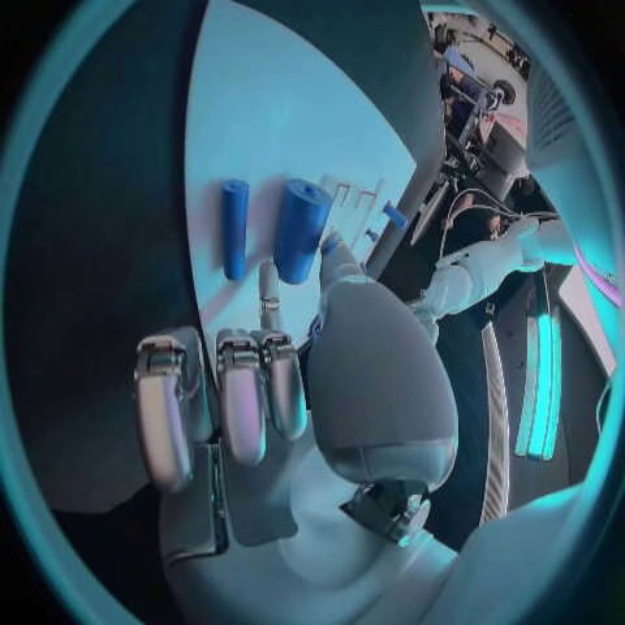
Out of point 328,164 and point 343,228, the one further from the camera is point 343,228.
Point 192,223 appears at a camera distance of 0.079 m.
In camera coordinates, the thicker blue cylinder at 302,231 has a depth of 0.109 m.
